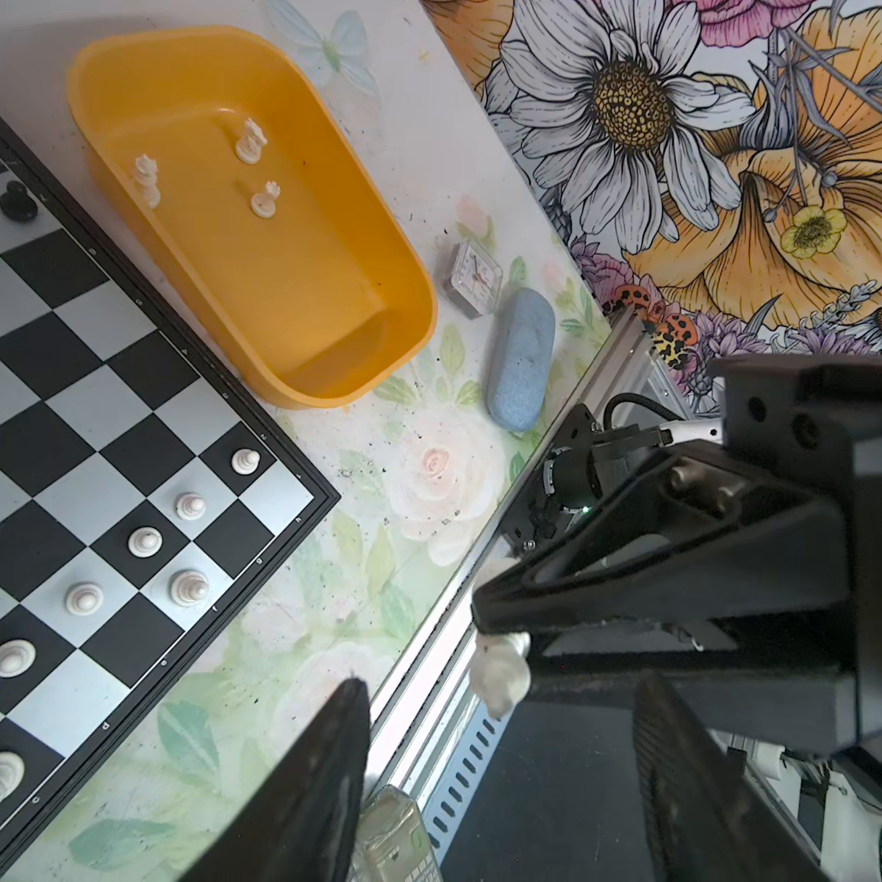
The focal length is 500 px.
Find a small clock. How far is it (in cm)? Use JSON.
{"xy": [472, 278], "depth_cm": 50.7}
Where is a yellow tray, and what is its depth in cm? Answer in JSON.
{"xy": [353, 252], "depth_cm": 43.8}
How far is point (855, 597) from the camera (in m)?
0.10
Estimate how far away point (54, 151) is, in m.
0.32
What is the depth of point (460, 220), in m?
0.54
